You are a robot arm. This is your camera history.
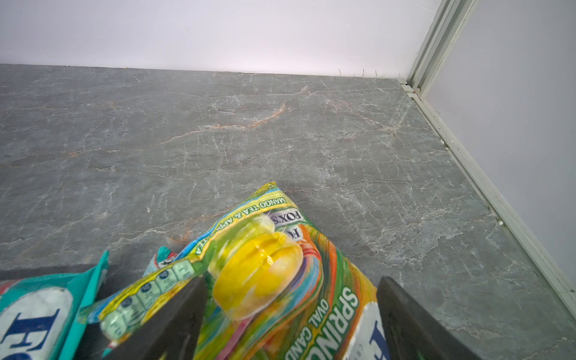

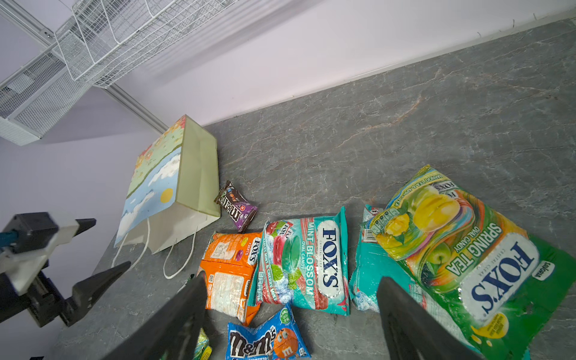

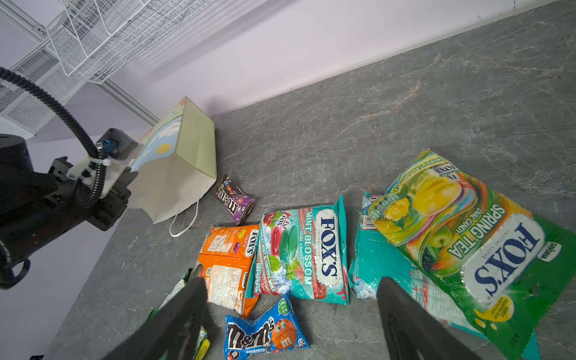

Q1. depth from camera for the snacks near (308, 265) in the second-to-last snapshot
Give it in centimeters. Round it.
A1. 29 cm

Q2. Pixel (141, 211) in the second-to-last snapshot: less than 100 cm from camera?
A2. Yes

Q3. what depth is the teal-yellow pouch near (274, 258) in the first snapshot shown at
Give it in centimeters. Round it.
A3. 11 cm

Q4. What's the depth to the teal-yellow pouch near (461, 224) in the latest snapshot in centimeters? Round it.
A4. 20 cm

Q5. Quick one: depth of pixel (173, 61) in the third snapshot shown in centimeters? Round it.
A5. 61 cm

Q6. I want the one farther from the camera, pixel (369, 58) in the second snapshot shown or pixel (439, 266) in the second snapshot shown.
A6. Pixel (369, 58) in the second snapshot shown

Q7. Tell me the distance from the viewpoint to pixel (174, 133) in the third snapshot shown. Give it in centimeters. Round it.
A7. 46 cm

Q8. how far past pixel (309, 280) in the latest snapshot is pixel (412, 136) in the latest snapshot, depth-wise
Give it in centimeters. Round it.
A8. 6 cm

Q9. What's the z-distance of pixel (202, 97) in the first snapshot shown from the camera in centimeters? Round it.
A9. 32 cm

